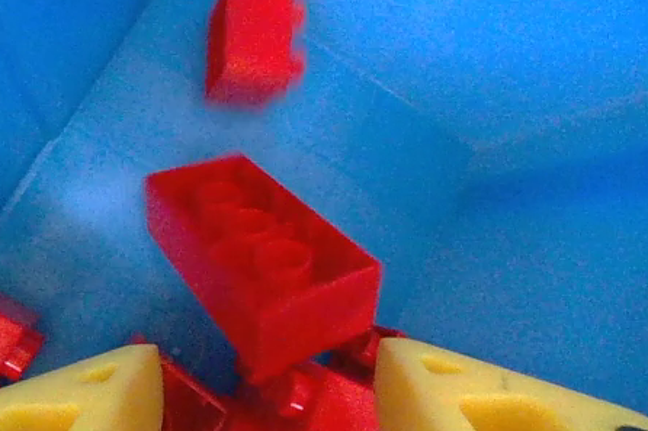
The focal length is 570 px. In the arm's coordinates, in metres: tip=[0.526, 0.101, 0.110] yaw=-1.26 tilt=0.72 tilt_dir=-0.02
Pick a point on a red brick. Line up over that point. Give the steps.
Red brick: pixel (263, 264)
Going straight down, the gripper lands at: (261, 365)
Error right in the picture ≈ 0.001 m
Error up in the picture ≈ 0.017 m
Picture right, in the arm's axes = (cos(yaw), sin(yaw)) = (cos(-1.26), sin(-1.26)) = (0.306, -0.952)
Picture up, in the arm's axes = (-sin(yaw), cos(yaw)) = (0.952, 0.306)
Move = error right · picture right + error up · picture up = 0.001 · (0.306, -0.952) + 0.017 · (0.952, 0.306) = (0.016, 0.004) m
Goal = tip + move = (0.526, 0.101) + (0.016, 0.004) = (0.542, 0.105) m
Distance to move = √(0.016² + 0.004²) = 0.016 m
Lined up before moving (within 0.02 m)? 0.016 < 0.02, so yes
